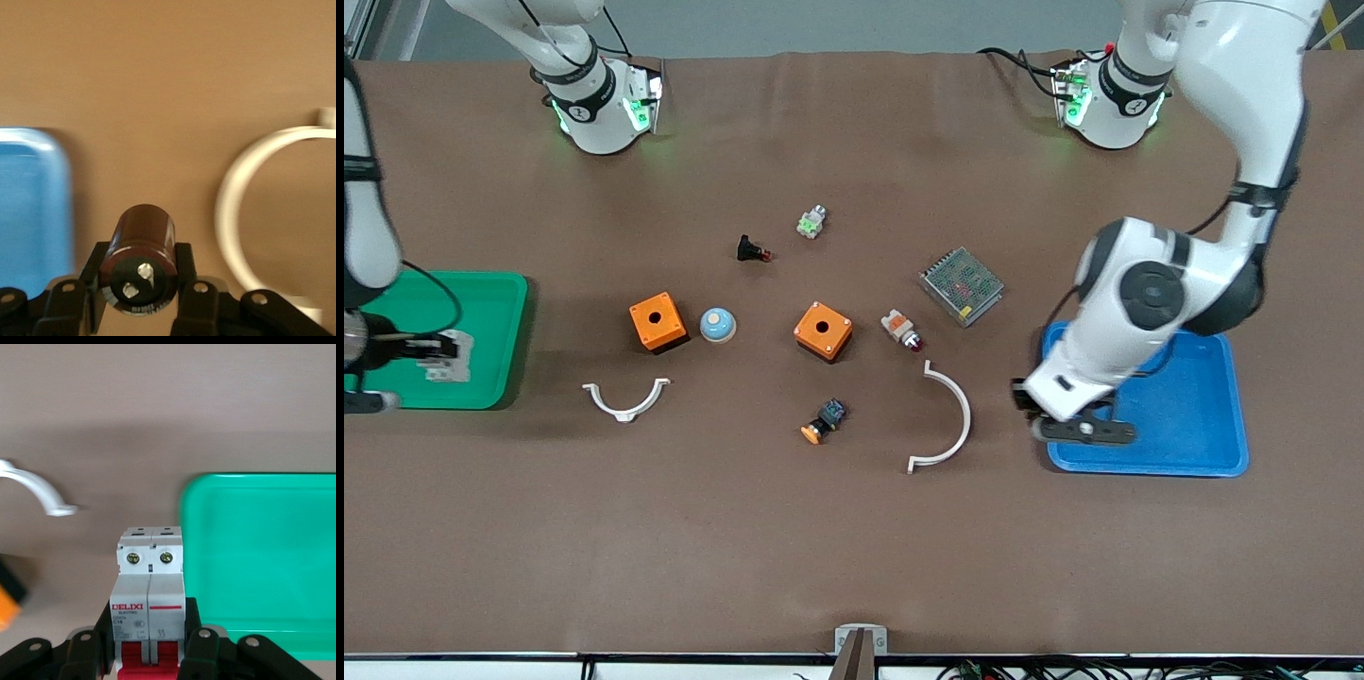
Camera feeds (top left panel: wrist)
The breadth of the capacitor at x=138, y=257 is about 2.6 cm.
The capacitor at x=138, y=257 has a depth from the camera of 12.2 cm.
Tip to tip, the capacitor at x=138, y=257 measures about 4.9 cm.
